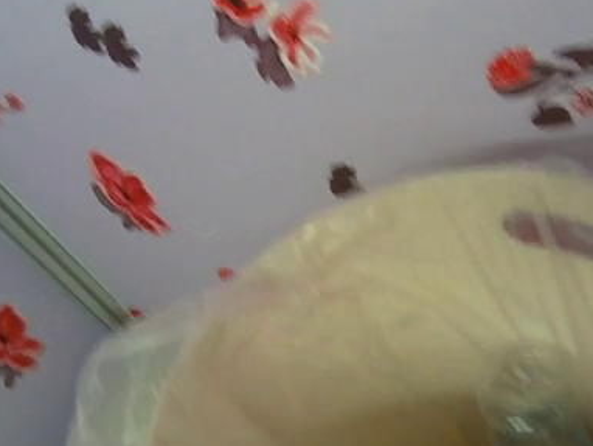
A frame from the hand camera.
Q: Measured from the camera, is point (x=385, y=87) farther than point (x=104, y=244)?
a) No
b) Yes
A: a) No
Q: Give the depth of point (x=536, y=73) relative to the camera.
a) 55.9 cm
b) 37.9 cm
A: b) 37.9 cm
Q: Range to point (x=376, y=389)?
a) 148.6 cm
b) 64.0 cm
c) 42.0 cm
d) 97.5 cm
A: c) 42.0 cm
Q: So how far away from us is point (x=441, y=359) in this picture?
a) 8.9 cm
b) 42.0 cm
c) 91.3 cm
d) 19.3 cm
A: b) 42.0 cm
Q: Which of point (x=362, y=179) and point (x=587, y=243) is at the greater distance from the camera?
a) point (x=362, y=179)
b) point (x=587, y=243)
A: a) point (x=362, y=179)
Q: How much distance lies between point (x=441, y=359) and point (x=104, y=244), point to point?
a) 24.7 cm
b) 47.8 cm
A: b) 47.8 cm
Q: Calculate the distance from point (x=587, y=243) to point (x=385, y=87).
a) 30.9 cm
b) 18.7 cm
A: b) 18.7 cm
